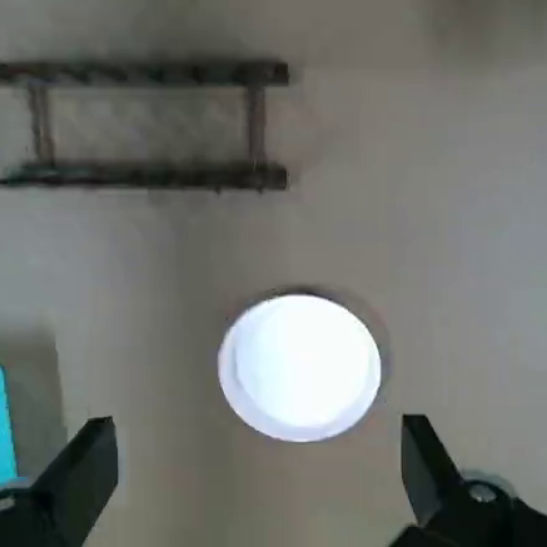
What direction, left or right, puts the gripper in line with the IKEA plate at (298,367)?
Right.
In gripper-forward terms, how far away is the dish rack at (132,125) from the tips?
Around 38.9 cm.
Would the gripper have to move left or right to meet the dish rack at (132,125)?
Left.
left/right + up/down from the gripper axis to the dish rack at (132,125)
Left by 16.4 cm, up by 14.4 cm.
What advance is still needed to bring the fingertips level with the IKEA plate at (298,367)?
Around 41.0 cm.
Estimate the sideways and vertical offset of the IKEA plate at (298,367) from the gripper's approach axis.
Right by 1.8 cm, down by 13.5 cm.
